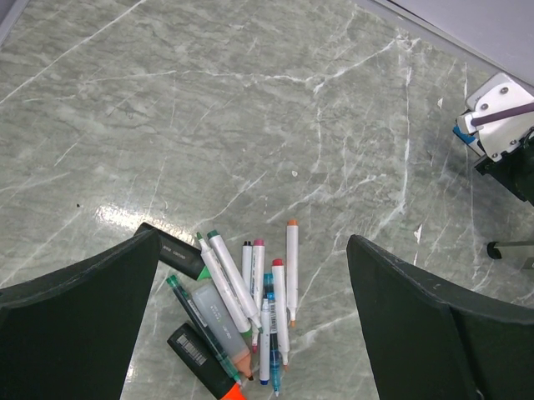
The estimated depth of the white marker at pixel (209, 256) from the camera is 30.9 cm.
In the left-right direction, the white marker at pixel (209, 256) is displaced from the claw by 4.9 cm left.
